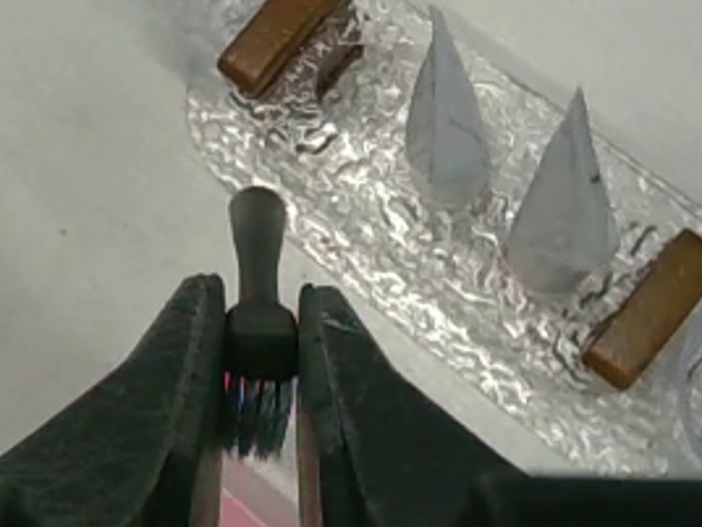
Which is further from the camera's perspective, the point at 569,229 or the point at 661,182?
the point at 661,182

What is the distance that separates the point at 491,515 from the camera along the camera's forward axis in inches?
1.48

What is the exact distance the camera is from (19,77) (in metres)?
0.483

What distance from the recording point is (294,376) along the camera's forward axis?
13.0 centimetres

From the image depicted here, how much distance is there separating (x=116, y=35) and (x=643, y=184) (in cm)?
25.0

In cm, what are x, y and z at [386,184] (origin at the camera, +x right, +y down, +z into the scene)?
(1.5, -3.5, 45.4)

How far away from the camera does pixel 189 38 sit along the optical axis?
1.565ft

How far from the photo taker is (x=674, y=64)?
0.454 m

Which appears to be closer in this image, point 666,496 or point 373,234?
point 666,496

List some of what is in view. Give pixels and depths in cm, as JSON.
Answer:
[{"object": "tray", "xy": [352, 242], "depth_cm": 45.2}, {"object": "brown blocks", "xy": [284, 27], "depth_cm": 38.5}]

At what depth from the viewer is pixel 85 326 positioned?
460 millimetres

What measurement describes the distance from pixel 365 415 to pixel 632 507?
2.43 inches

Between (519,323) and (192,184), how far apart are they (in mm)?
157

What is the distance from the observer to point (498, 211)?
0.448m

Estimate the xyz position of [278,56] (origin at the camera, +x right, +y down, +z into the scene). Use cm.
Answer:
(-2.7, -7.8, 38.5)

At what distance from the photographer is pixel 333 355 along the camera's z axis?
112mm

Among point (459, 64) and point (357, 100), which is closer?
point (459, 64)

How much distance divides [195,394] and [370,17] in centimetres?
39.0
